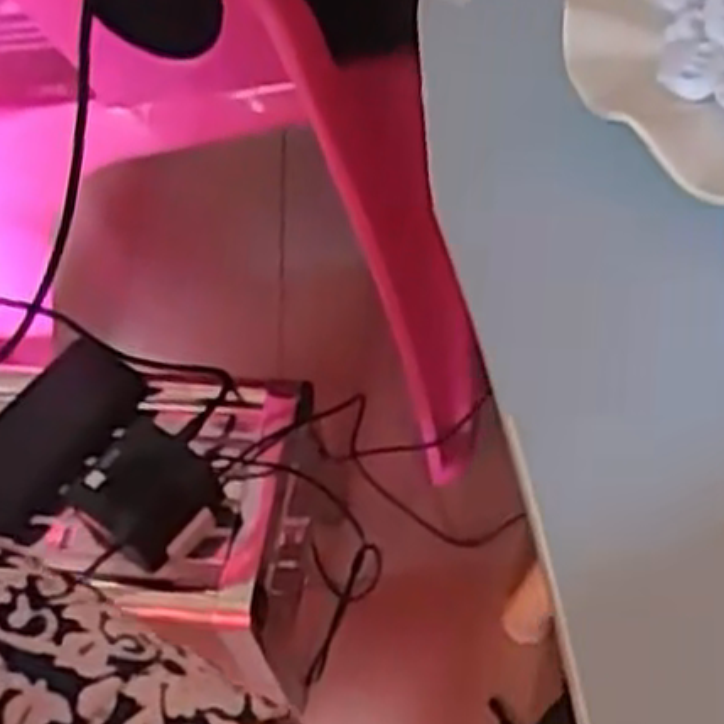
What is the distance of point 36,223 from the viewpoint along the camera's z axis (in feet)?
3.269

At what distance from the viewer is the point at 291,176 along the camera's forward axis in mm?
1259

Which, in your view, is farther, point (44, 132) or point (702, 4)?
point (44, 132)

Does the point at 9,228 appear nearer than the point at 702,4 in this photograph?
No

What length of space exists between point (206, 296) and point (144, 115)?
1.982 ft

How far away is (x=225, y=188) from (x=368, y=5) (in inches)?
13.97

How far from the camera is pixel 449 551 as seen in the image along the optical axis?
1102 mm

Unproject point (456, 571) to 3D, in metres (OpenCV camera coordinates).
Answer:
(0.085, 0.185, 1.097)

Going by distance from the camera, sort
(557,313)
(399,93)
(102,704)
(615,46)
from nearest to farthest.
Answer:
(102,704)
(615,46)
(557,313)
(399,93)

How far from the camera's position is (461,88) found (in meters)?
0.472

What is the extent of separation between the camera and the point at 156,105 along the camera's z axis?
0.889 meters

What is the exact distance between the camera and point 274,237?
136.2 cm

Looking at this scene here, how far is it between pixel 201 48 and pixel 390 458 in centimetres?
44.7

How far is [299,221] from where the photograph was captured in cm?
131.3

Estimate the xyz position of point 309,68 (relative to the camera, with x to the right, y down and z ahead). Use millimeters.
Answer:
(-34, -194, 805)

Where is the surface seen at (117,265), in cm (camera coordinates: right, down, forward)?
(-30.1, -12.1, 155.3)

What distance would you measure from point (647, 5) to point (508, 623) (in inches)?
28.81

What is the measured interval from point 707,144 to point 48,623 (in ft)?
0.704

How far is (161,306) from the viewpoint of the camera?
5.113ft

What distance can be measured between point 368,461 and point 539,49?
28.60 inches

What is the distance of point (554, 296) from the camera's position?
0.611 m

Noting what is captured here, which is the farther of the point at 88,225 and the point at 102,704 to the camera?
the point at 88,225

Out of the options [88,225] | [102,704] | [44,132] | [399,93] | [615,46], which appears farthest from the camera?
[88,225]
